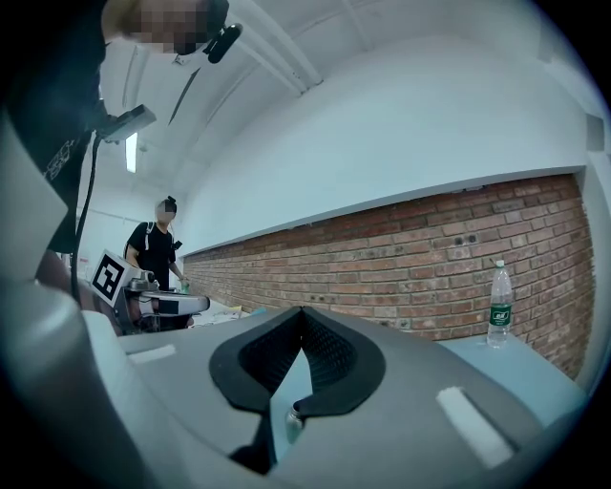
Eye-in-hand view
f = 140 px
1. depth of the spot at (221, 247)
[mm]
1573 millimeters
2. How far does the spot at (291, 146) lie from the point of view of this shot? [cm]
94 centimeters
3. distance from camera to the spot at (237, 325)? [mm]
76 millimeters
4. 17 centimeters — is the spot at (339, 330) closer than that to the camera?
yep
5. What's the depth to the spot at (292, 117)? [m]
1.02 meters
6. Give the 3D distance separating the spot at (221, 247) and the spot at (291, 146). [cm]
133 centimeters
